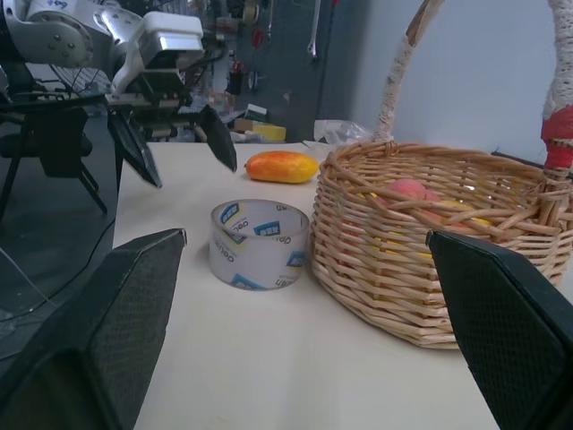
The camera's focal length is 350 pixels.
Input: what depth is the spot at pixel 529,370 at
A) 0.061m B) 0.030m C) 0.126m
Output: A)
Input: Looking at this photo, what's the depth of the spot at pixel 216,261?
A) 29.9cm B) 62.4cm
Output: A)
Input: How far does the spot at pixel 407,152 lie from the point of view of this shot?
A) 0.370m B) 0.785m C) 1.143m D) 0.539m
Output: A)
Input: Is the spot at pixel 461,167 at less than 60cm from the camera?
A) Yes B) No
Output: A)
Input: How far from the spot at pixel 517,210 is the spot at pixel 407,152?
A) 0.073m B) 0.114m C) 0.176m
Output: C)
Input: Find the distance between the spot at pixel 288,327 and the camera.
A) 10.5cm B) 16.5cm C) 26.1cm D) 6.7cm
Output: C)
